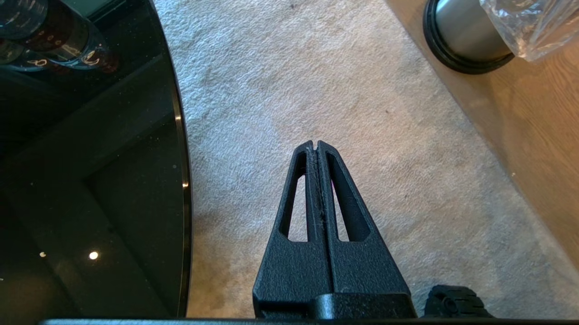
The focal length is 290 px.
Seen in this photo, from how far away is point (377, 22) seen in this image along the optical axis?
26.32 inches

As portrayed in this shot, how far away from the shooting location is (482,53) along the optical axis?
2.022 ft

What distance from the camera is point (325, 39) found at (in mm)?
665

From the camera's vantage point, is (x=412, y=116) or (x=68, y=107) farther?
(x=412, y=116)

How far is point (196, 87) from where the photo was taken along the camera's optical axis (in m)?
0.66

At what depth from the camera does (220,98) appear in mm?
657

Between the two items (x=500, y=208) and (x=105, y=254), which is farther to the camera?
(x=500, y=208)

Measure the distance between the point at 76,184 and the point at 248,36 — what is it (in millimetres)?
554

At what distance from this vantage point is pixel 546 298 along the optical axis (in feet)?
2.12

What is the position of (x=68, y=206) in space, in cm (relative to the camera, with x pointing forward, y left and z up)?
(20.9, 15.9, -2.6)

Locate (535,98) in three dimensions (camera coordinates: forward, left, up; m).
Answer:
(0.668, -0.562, 0.164)

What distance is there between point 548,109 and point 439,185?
12.26 inches

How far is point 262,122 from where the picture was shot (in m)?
0.66

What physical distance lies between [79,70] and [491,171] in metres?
0.76

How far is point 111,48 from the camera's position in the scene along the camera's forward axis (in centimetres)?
20.8

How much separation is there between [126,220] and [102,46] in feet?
0.41

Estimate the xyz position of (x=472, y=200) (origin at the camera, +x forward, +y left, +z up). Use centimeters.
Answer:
(65.4, -40.7, -7.0)

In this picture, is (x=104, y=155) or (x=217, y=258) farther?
(x=217, y=258)

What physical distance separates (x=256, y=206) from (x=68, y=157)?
45.5 centimetres

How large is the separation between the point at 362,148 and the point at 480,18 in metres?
0.33

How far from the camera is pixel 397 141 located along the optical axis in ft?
2.16
